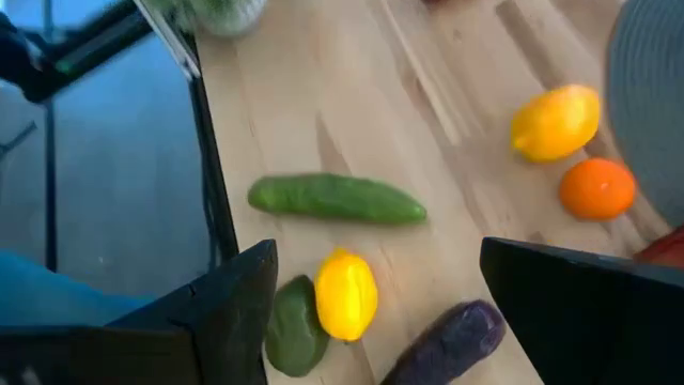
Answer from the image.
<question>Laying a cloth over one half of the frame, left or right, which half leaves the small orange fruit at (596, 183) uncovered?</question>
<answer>left</answer>
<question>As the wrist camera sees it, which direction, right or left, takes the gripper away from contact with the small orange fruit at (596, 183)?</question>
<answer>left</answer>
